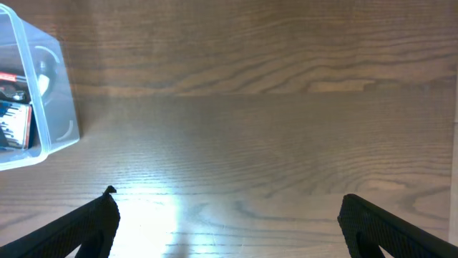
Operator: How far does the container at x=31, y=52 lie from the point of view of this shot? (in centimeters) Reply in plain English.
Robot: The container at x=31, y=52 appears at a camera distance of 26.9 centimeters.
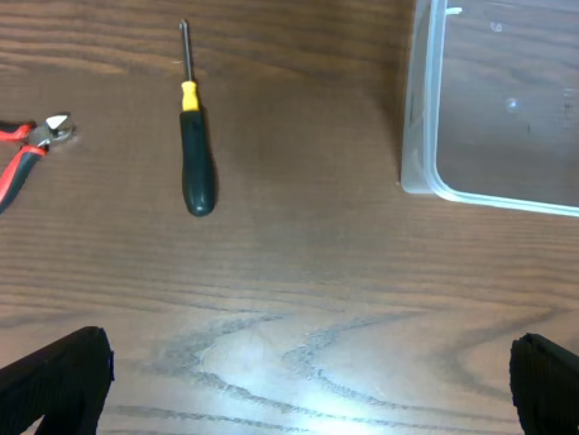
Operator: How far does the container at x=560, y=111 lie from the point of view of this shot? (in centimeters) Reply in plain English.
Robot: The container at x=560, y=111 appears at a camera distance of 33.1 centimeters.
